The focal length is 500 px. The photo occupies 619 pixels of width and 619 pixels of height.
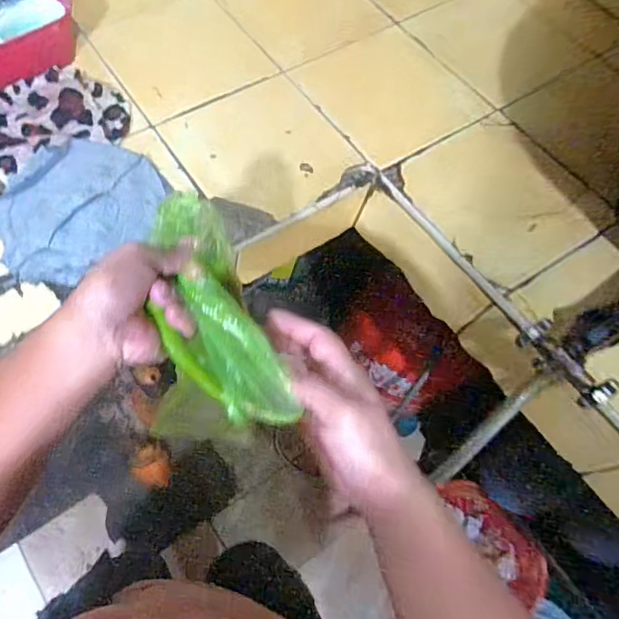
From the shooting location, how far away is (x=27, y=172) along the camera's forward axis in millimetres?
521

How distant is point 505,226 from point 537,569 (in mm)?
785

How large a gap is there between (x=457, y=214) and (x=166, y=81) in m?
0.40

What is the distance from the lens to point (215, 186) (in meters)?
0.58

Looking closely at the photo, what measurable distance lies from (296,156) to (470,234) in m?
0.22

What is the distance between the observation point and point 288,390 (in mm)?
328

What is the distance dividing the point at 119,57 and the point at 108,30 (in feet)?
0.19

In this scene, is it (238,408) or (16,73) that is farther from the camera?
(16,73)

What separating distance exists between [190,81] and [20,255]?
324 millimetres

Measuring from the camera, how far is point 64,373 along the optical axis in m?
0.28

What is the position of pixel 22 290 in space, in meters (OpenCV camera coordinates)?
(-0.300, -0.020, 0.469)

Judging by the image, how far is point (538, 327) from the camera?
1.685ft

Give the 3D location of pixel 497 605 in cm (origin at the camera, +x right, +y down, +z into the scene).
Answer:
(10.3, 17.1, 31.2)

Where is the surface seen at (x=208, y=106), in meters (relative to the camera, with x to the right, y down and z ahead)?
(-0.134, -0.259, 0.629)

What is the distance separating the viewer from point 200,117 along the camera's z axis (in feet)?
2.03

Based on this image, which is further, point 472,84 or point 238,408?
point 472,84

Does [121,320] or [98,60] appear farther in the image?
[98,60]

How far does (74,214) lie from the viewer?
0.51 metres

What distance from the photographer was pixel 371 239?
0.71m

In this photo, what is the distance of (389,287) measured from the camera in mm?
709

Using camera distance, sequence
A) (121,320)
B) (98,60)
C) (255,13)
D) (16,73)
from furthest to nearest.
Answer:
(255,13) > (98,60) > (16,73) > (121,320)

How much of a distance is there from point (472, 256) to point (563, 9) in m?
0.49

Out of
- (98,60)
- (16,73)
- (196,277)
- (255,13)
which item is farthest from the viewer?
(255,13)
